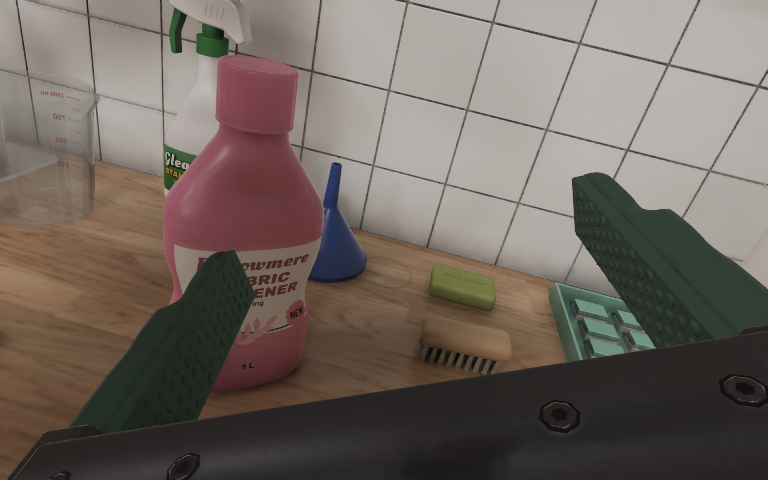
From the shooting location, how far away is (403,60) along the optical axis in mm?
552

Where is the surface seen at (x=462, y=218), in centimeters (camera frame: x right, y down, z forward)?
(10.8, -3.0, 63.0)

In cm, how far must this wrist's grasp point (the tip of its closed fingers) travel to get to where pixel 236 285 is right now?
5.6

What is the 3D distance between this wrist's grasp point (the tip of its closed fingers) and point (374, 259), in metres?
0.450

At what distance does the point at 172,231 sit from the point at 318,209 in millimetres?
98

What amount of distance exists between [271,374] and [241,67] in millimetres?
242

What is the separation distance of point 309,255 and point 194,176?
9.7 cm

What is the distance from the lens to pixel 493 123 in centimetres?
56.8

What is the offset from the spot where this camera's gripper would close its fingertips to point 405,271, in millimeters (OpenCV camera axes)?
(22, 40, 439)

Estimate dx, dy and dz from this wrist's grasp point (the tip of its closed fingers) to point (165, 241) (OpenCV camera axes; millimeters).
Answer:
(-151, 1, 153)

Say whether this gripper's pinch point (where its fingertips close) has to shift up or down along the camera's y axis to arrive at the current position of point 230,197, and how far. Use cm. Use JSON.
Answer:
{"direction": "up", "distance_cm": 2.7}

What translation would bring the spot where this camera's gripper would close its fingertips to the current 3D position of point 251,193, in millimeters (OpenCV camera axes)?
(-91, -30, 144)

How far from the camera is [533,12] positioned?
1.667ft

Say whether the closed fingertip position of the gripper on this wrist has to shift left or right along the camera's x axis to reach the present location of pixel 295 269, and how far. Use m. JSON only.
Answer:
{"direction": "left", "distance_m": 0.071}

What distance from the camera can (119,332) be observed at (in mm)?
403

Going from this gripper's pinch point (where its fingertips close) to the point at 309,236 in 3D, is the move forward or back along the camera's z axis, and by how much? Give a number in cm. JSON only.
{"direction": "forward", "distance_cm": 17.9}

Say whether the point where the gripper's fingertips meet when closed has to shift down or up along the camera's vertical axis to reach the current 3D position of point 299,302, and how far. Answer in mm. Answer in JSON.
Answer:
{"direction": "down", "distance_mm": 50}

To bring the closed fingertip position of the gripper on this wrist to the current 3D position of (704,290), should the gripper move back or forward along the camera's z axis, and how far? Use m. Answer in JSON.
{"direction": "back", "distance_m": 0.068}

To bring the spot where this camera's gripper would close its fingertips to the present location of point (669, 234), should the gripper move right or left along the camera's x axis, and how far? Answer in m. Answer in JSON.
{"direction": "right", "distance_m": 0.058}

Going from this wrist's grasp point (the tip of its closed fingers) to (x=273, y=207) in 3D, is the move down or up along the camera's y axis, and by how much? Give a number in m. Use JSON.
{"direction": "up", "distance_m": 0.022}
